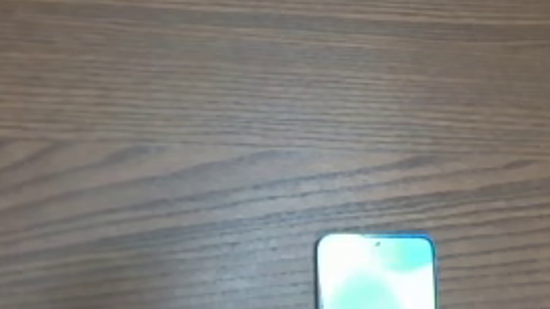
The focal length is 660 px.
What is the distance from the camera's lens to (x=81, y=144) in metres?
0.40

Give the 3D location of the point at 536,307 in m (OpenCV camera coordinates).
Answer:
(0.172, 0.101, 0.421)

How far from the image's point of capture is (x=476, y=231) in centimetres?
42.8

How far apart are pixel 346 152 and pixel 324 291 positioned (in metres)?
0.09

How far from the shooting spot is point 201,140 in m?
0.41

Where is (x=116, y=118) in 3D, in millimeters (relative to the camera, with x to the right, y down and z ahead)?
(-98, -22, 411)

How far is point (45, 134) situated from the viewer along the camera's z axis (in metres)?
0.40

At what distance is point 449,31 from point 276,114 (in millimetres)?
138

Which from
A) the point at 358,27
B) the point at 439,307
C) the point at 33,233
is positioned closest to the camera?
the point at 33,233

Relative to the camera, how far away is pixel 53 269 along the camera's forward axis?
38.3cm

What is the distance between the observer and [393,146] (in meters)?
0.43

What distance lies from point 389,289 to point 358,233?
0.04 meters

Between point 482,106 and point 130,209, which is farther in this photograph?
point 482,106

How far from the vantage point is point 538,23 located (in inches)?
18.62

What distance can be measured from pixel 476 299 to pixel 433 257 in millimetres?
41

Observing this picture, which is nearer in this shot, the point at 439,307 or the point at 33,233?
the point at 33,233

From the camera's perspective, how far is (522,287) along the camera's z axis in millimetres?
423

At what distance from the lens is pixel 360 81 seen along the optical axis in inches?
17.38

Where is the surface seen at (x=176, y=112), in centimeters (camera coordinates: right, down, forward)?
(-6.1, -2.6, 41.7)

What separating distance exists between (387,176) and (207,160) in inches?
4.59

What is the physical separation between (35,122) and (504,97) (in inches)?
12.14

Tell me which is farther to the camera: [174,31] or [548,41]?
[548,41]

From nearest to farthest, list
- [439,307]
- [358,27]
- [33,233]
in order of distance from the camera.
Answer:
[33,233]
[439,307]
[358,27]
